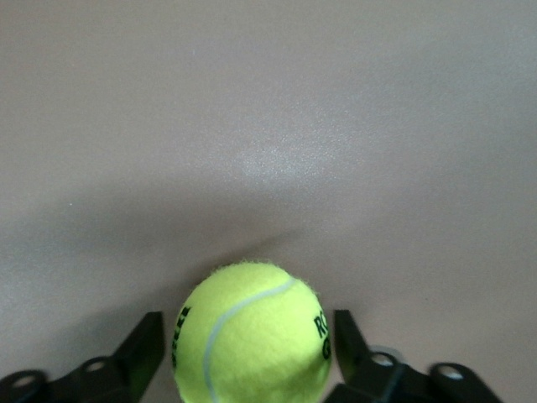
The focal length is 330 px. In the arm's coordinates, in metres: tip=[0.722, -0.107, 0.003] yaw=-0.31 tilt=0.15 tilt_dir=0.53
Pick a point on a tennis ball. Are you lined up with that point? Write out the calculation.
Tennis ball: pixel (252, 332)
Where the gripper would land: (249, 321)
Offset right in the picture: about -0.001 m
Offset up in the picture: about 0.016 m, ignoring height (the point only appears below the landing spot because of the viewpoint)
Picture right, in the arm's axes = (cos(yaw), sin(yaw)) = (cos(-0.31), sin(-0.31)) = (0.952, -0.305)
Picture up, in the arm's axes = (-sin(yaw), cos(yaw)) = (0.305, 0.952)
Move = offset right * picture right + offset up * picture up = -0.001 * (0.952, -0.305) + 0.016 * (0.305, 0.952) = (0.004, 0.016) m
New position = tip + move = (0.722, -0.107) + (0.004, 0.016) = (0.726, -0.091) m
Length of the move = sqrt(0.004^2 + 0.016^2) = 0.016 m
Lined up (within 0.02 m)? 0.016 < 0.02, so yes
